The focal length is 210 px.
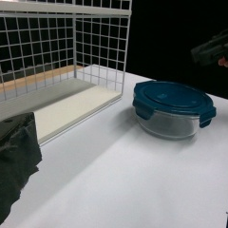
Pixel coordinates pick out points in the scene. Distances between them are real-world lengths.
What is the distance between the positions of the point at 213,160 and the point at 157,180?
0.111 meters

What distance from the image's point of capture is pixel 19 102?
0.419 m

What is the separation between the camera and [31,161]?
8.4 cm

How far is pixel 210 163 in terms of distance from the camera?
31.7 cm

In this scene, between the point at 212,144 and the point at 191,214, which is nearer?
the point at 191,214

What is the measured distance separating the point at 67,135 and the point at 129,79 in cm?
34.6

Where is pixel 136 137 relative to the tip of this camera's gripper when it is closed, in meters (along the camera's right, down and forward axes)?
(0.027, 0.035, 0.256)

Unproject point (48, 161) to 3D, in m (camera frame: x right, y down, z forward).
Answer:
(-0.093, 0.068, 0.297)

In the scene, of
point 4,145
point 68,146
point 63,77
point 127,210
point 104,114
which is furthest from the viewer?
point 63,77

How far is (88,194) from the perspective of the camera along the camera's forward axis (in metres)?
0.250

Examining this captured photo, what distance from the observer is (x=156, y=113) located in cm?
33.0

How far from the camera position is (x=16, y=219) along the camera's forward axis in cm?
21.6

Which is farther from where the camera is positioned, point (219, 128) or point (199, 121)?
point (219, 128)

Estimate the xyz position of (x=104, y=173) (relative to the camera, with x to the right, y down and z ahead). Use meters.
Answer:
(-0.014, 0.082, 0.283)

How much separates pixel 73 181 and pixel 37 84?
0.318 metres

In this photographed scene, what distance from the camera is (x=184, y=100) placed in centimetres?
35.7

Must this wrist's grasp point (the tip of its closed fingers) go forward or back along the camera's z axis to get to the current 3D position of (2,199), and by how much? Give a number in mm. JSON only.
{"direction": "back", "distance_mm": 47}

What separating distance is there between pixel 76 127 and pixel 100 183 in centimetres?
14.1

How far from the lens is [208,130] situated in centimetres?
40.6

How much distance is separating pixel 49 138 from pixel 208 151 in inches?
10.49

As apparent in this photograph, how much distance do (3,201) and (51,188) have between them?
204 millimetres

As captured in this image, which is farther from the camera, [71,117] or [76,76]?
[76,76]

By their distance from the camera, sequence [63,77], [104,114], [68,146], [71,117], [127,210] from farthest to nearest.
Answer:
1. [63,77]
2. [104,114]
3. [71,117]
4. [68,146]
5. [127,210]

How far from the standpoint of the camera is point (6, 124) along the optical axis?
0.249 ft

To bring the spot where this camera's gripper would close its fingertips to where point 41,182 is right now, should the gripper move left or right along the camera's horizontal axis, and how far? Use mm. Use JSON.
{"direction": "left", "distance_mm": 105}

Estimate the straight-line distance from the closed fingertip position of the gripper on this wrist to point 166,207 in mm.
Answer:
172

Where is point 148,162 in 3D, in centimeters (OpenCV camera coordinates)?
(5.3, 7.4, 31.0)
